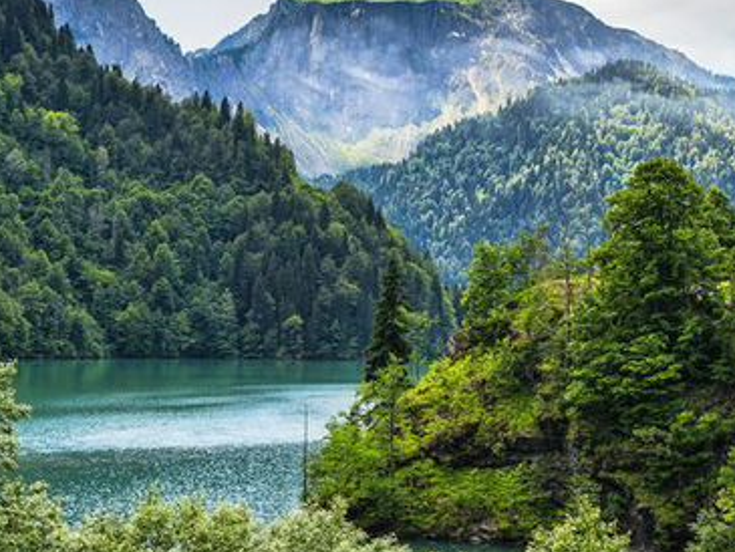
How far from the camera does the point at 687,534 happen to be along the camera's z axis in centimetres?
6085

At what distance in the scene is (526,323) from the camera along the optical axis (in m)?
76.2

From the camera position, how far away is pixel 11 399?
20.1 m

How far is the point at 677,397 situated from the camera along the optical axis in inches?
2585

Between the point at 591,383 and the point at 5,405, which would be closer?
the point at 5,405

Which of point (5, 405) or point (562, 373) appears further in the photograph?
point (562, 373)

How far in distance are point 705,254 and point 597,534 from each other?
45.6 meters

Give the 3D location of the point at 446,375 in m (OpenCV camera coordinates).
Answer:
(5.92, 7.58, 78.15)

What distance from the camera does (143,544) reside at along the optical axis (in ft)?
66.4

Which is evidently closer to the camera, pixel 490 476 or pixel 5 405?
pixel 5 405

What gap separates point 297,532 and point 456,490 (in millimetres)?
45893

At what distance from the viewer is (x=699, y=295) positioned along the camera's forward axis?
69123 millimetres

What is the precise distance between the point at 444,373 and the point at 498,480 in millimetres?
12199

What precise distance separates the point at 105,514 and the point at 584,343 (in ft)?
166

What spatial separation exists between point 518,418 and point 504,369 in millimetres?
4505

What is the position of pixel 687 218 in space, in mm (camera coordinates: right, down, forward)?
(20953, -3669, 68844)

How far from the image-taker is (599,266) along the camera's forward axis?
7783 cm

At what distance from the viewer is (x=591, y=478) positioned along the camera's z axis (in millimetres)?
66357

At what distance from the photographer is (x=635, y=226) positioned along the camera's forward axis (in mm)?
69204

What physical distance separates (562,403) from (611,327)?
5997mm

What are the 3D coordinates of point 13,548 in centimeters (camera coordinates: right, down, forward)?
(-683, 526, 1959)
